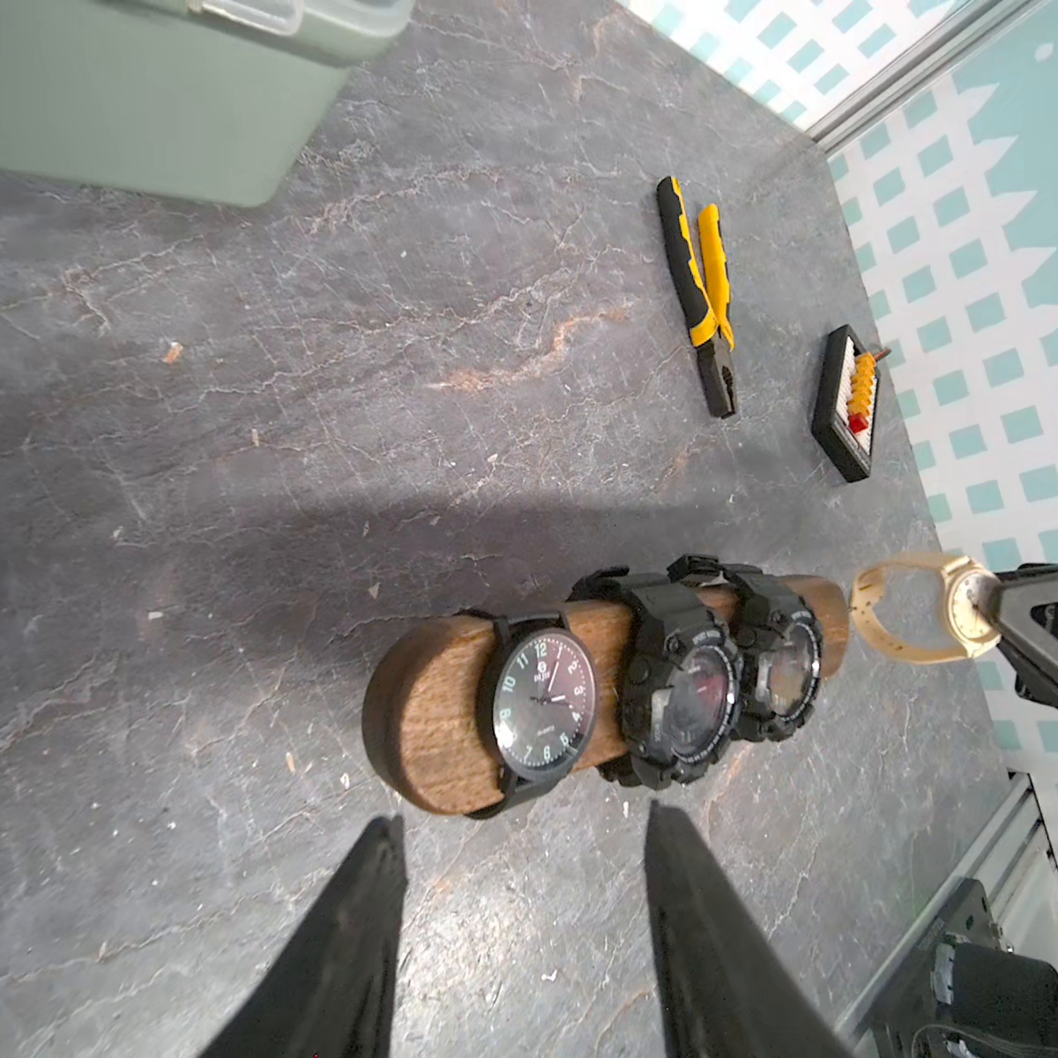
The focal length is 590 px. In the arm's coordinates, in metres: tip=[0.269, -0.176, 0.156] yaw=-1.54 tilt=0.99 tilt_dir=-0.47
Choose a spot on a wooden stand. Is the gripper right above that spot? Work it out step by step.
Wooden stand: at (424, 747)
Where the gripper would land: (278, 794)
Gap right in the picture ≈ 0.013 m
Gap up in the picture ≈ 0.015 m
Picture right, in the arm's axes = (cos(yaw), sin(yaw)) = (cos(-1.54), sin(-1.54)) = (0.031, -1.000)
Picture up, in the arm's axes = (-sin(yaw), cos(yaw)) = (1.000, 0.031)
Move = gap right * picture right + gap up * picture up = 0.013 * (0.031, -1.000) + 0.015 * (1.000, 0.031) = (0.015, -0.013) m
Target = tip + move = (0.269, -0.176) + (0.015, -0.013) = (0.284, -0.189) m
Length of the move = sqrt(0.015^2 + (-0.013)^2) = 0.01985 m
Lined up (within 0.02 m)? 0.01985 < 0.02, so yes
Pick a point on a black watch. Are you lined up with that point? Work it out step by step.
Black watch: at (683, 659)
Where the gripper would land: (278, 794)
Gap right in the picture ≈ 0.091 m
Gap up in the picture ≈ 0.039 m
Picture right, in the arm's axes = (cos(yaw), sin(yaw)) = (cos(-1.54), sin(-1.54)) = (0.031, -1.000)
Picture up, in the arm's axes = (-sin(yaw), cos(yaw)) = (1.000, 0.031)
Move = gap right * picture right + gap up * picture up = 0.091 * (0.031, -1.000) + 0.039 * (1.000, 0.031) = (0.042, -0.090) m
Target = tip + move = (0.269, -0.176) + (0.042, -0.090) = (0.311, -0.266) m
Length of the move = sqrt(0.042^2 + (-0.090)^2) = 0.099 m
Lined up (within 0.02 m)? 0.099 >= 0.02, so no
